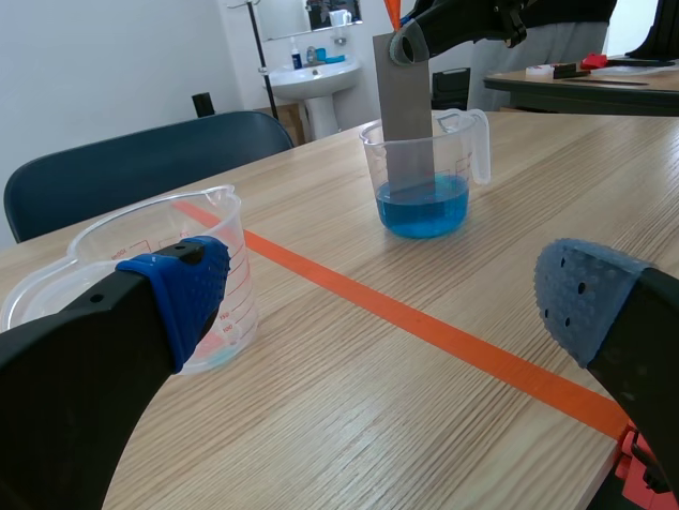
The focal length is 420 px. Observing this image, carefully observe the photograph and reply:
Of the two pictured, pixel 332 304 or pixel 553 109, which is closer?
pixel 332 304

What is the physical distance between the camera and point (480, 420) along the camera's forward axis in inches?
7.35

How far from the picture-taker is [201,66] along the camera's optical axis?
7.296ft

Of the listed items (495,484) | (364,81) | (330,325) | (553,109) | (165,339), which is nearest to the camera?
(165,339)

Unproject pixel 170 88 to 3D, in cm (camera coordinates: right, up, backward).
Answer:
(-82.6, 81.6, -206.8)

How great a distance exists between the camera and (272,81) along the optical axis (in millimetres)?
2230

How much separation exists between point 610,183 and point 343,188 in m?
0.276

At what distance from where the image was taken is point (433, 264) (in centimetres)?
31.6

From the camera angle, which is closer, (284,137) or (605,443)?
(605,443)

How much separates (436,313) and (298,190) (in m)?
0.310

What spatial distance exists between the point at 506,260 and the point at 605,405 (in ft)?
0.448

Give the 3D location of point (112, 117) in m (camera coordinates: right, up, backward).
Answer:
(-0.980, 0.596, -1.823)

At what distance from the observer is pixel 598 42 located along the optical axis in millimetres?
1216

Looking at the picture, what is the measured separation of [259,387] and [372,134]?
237 mm

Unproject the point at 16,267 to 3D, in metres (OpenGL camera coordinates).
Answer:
(-0.340, -0.013, -0.441)

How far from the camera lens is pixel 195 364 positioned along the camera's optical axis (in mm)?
245

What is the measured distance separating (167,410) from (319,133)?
2.312 meters

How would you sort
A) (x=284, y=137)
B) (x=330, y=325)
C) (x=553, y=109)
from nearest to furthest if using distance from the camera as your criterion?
(x=330, y=325)
(x=284, y=137)
(x=553, y=109)

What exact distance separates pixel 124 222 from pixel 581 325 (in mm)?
251

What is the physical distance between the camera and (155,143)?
0.679 meters

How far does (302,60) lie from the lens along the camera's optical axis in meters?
2.437

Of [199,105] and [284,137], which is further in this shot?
[199,105]

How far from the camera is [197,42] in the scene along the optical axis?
7.163 ft
